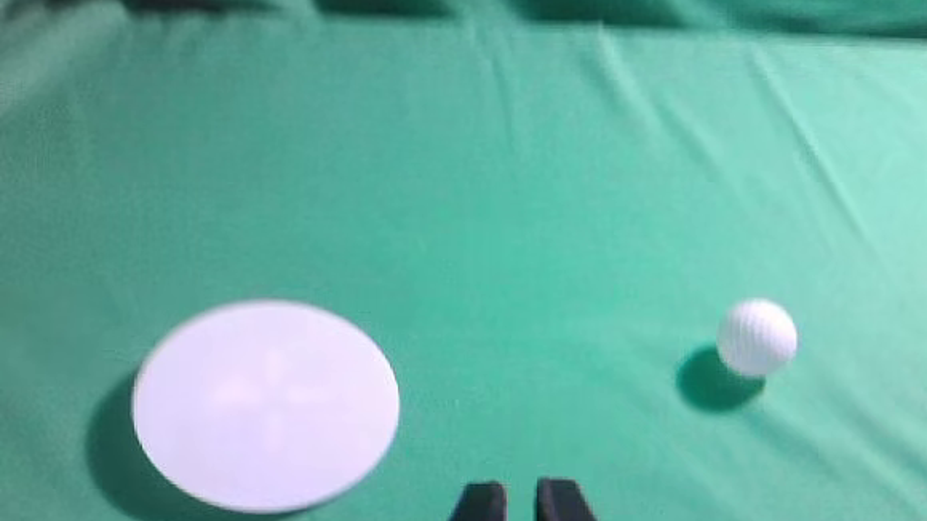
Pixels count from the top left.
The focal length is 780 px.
Which object is physically narrower, the white round plate at (264, 401) or the ball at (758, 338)? -> the ball
To bring the ball to the white round plate at (264, 401), is the motion to the right or to the left in the image? -> left
